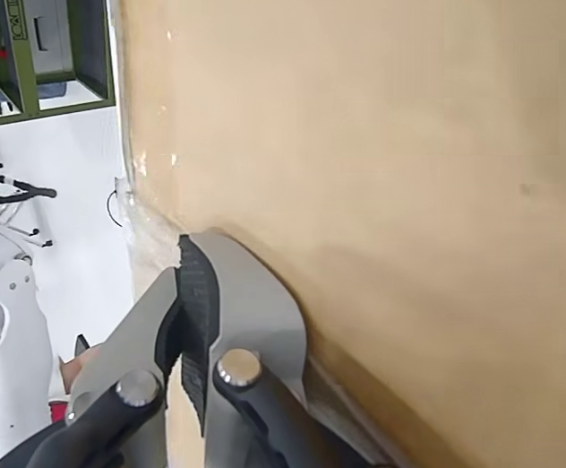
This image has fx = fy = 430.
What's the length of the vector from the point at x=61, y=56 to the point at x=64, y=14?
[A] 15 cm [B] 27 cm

[A] 15 cm

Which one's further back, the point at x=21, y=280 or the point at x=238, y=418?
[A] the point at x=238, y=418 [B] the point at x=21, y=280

[B] the point at x=21, y=280

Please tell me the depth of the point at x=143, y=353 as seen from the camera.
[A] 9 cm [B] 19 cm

[A] 9 cm

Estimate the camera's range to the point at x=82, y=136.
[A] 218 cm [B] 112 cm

[A] 218 cm

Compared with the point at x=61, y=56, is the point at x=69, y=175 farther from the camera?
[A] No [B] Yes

[B] Yes

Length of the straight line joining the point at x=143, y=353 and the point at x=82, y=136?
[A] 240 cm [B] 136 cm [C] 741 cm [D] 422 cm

[A] 240 cm

